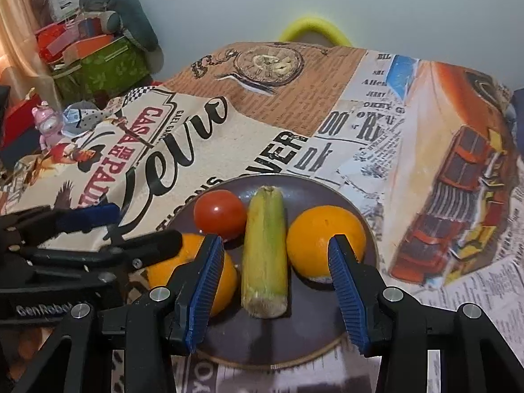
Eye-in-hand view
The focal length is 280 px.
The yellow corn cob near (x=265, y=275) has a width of 34 millimeters.
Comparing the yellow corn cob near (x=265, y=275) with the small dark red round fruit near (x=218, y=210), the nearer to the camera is the yellow corn cob.
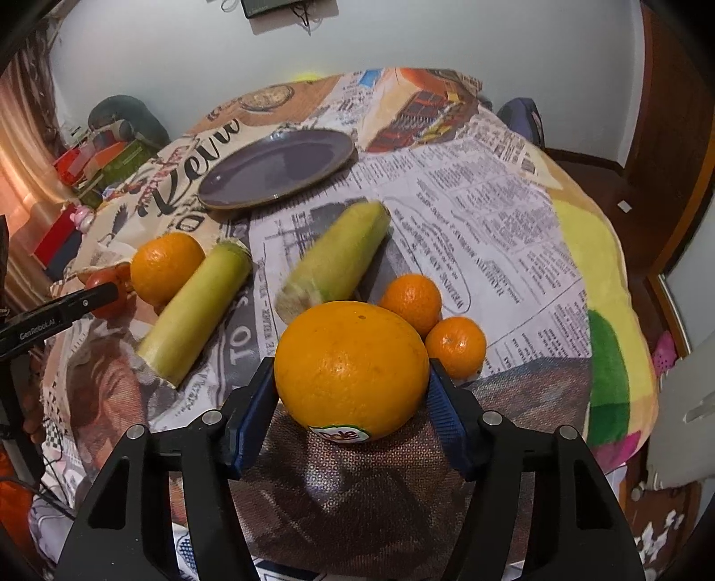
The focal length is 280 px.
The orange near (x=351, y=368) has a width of 59 millimeters.
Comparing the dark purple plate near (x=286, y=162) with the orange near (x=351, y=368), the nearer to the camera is the orange.
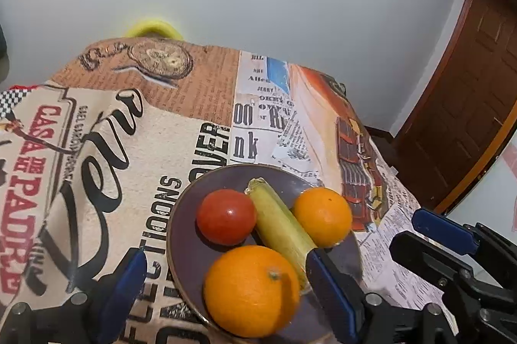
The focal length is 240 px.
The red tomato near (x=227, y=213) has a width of 47 millimeters.
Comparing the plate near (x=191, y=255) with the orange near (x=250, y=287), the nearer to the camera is the orange.
